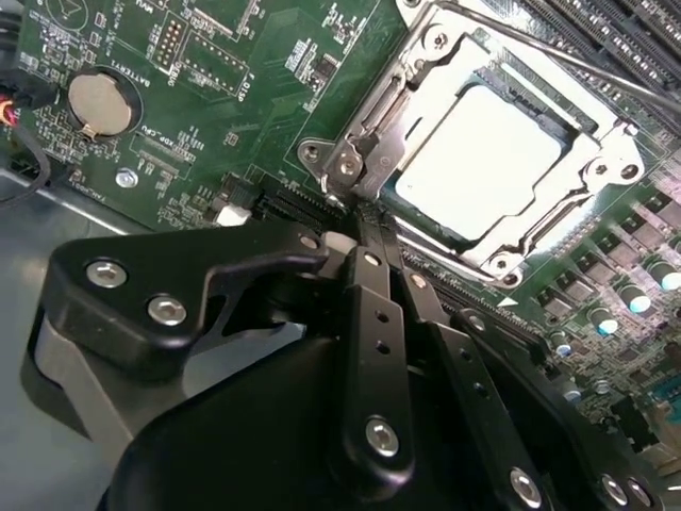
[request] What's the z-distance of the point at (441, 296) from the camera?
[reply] 17.3 cm
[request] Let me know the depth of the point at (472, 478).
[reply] 6.7 cm
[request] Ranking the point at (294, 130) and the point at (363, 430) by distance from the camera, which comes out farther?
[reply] the point at (294, 130)
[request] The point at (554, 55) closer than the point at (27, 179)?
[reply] yes
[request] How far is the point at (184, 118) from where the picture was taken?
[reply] 14.2 cm
